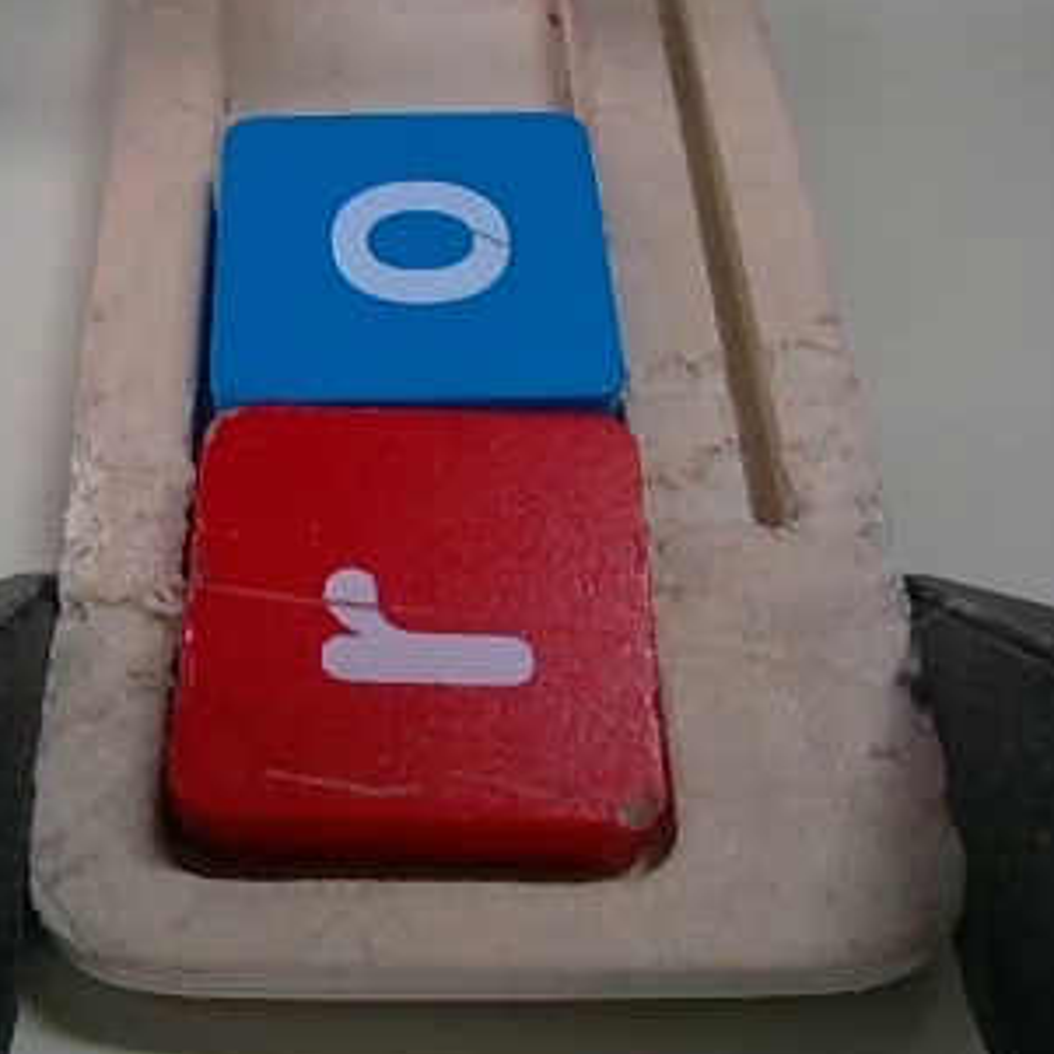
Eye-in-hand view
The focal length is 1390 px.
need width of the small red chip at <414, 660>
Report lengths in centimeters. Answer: 3.0 centimeters
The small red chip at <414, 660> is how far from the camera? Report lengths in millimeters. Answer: 89 millimeters
